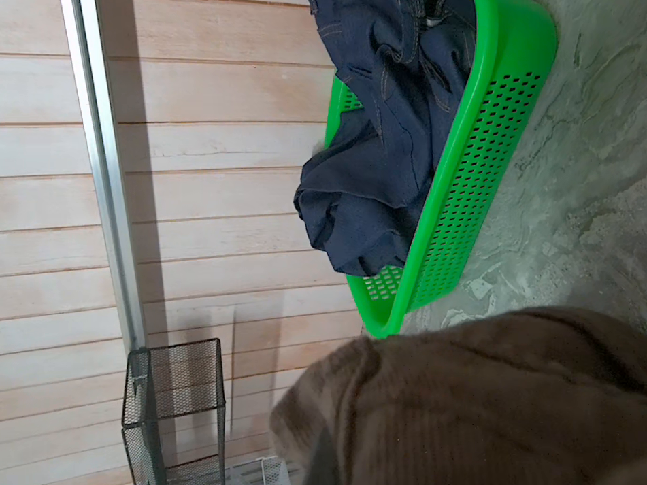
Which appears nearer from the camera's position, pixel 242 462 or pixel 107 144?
pixel 107 144

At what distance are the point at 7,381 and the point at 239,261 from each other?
38.7 cm

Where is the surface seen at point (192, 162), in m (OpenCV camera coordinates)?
(-0.167, -0.099, 0.591)

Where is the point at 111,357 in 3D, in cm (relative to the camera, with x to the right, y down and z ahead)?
(-33.4, 16.4, 76.6)

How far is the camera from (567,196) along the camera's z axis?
1.137ft

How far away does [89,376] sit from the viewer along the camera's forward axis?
0.78 metres

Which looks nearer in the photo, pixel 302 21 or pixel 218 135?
pixel 302 21

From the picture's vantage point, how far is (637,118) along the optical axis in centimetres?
28.2

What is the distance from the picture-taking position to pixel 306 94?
1.866 ft

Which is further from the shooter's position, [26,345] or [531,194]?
[26,345]

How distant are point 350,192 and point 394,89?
4.88 inches

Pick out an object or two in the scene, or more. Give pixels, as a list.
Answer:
- green basket (487, 127)

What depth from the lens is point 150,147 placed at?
22.27 inches

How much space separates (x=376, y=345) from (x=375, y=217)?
1.267 ft

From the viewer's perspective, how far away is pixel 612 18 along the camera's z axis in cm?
28.8

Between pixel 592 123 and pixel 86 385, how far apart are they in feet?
2.62

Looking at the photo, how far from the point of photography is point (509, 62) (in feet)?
1.02

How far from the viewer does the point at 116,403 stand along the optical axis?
83.5 cm
